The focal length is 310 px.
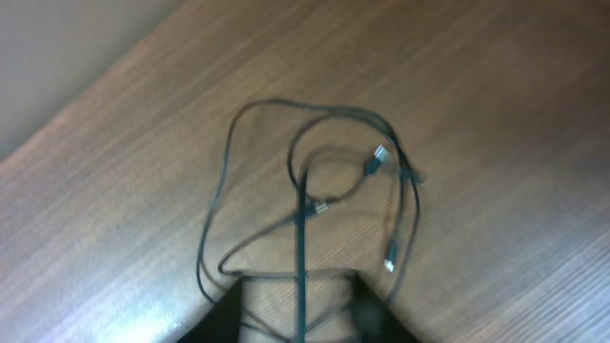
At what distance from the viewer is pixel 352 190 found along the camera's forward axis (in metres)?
0.327

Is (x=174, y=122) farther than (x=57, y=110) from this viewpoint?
No

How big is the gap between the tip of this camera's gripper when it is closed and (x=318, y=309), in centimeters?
24.1

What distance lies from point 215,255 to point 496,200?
295 millimetres

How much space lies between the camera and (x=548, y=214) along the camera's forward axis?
291 millimetres

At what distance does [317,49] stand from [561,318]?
361 millimetres

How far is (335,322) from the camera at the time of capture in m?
0.306

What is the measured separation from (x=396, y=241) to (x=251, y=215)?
0.512ft

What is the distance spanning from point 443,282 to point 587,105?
0.226m

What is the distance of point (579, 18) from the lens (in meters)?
0.319

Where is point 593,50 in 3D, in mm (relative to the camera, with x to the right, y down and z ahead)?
(295, -122, 311)

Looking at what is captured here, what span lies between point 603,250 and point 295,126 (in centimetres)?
31.5

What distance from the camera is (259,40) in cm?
38.0

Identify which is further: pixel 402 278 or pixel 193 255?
pixel 193 255

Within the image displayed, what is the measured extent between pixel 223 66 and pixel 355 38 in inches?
6.44

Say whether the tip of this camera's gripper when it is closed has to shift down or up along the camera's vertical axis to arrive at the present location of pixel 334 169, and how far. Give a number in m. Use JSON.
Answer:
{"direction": "up", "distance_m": 0.037}

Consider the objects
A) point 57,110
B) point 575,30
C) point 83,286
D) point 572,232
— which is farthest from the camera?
point 57,110

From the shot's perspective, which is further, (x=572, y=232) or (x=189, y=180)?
(x=189, y=180)

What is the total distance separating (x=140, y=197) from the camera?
36.9 centimetres

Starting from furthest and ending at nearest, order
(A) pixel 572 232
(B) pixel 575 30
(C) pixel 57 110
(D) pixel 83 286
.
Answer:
(C) pixel 57 110
(D) pixel 83 286
(B) pixel 575 30
(A) pixel 572 232

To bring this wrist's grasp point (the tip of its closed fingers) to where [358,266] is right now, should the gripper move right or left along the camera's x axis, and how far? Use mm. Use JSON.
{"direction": "right", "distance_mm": 58}

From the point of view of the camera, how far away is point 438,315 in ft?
0.957

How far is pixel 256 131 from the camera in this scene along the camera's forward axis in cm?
35.8

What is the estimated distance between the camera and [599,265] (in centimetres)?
27.6

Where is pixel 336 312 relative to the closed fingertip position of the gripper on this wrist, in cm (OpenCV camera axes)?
(3.5, 10.7, 21.3)

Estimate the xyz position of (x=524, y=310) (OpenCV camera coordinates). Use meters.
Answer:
(0.204, 0.128, 0.280)

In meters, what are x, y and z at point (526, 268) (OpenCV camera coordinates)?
(0.210, 0.091, 0.286)
